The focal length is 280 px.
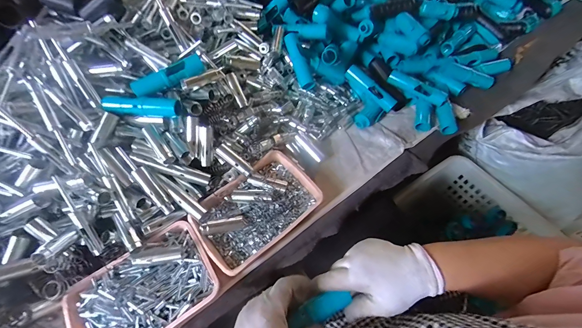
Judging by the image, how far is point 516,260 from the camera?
32.9 centimetres

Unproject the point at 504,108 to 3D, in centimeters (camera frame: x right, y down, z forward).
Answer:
(53.4, -13.9, 69.8)

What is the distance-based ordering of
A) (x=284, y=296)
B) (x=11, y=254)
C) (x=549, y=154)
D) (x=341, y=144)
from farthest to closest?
(x=549, y=154) → (x=341, y=144) → (x=11, y=254) → (x=284, y=296)

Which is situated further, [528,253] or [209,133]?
[209,133]

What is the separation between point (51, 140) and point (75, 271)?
0.667ft

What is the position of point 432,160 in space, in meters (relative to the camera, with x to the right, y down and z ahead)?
(0.537, -0.012, 1.056)

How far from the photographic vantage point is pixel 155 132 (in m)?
0.462

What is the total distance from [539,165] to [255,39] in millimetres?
753

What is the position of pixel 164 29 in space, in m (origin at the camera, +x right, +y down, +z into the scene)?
(-0.227, -0.241, 0.500)

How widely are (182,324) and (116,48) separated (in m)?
0.457

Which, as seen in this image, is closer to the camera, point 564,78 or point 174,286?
point 174,286

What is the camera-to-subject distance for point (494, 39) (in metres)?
0.683

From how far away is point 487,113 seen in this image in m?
0.692

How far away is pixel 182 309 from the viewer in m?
0.401

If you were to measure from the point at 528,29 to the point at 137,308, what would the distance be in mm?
996

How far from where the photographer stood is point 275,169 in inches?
20.90

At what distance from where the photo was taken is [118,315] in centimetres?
38.6

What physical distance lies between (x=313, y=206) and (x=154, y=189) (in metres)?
0.262

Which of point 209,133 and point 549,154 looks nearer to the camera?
point 209,133

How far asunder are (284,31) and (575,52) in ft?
2.662

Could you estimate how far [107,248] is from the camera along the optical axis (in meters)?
0.431

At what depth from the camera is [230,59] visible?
531 millimetres

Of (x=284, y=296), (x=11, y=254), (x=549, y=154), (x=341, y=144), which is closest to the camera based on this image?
(x=284, y=296)
